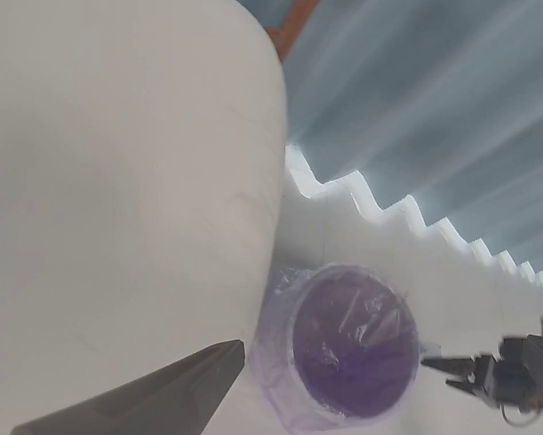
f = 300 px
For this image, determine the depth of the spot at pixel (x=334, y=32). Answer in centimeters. 41 cm
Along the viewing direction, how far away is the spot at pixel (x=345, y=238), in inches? 31 in
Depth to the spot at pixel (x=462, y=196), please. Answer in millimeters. 748 mm
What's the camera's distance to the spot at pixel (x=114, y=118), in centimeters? 17 cm
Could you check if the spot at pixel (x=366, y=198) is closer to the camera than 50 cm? no
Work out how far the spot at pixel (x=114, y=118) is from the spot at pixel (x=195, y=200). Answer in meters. 0.07 m
